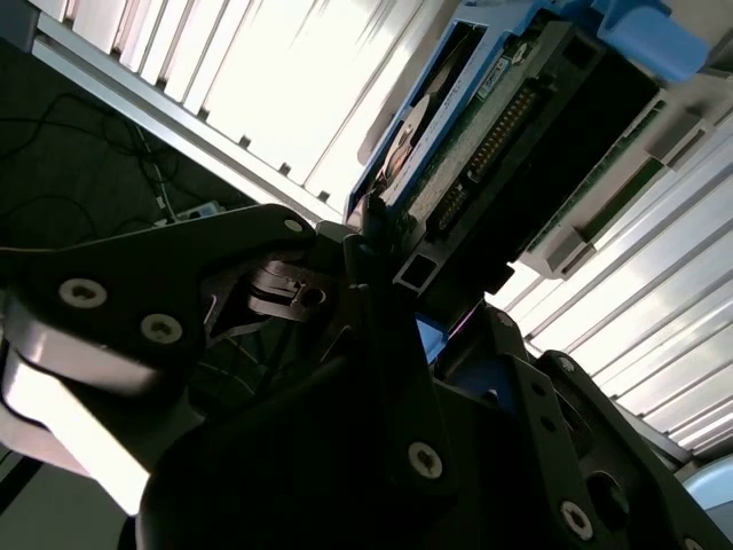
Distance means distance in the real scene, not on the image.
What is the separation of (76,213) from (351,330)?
4.991 feet

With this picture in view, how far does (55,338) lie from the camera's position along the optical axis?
6.4 cm

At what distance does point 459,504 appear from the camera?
0.226 ft

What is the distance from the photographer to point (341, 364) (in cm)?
8.7

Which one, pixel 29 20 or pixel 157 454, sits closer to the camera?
pixel 157 454

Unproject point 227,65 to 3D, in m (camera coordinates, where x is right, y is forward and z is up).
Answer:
(-0.105, 0.344, 0.158)

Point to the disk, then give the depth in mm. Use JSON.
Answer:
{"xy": [481, 127], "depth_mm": 109}

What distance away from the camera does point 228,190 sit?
1263 mm

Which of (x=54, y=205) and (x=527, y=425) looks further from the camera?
(x=54, y=205)

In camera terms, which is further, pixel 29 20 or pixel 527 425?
pixel 29 20

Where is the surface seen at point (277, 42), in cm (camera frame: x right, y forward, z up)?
(-6.4, 33.2, 16.9)

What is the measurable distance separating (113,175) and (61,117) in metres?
0.190

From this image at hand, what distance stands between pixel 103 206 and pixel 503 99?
1460 mm

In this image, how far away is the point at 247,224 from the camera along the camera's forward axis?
0.105 metres

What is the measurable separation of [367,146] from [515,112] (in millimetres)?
263

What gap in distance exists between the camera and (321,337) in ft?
0.353

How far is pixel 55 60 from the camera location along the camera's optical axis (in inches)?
13.91

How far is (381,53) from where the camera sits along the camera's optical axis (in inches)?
12.87
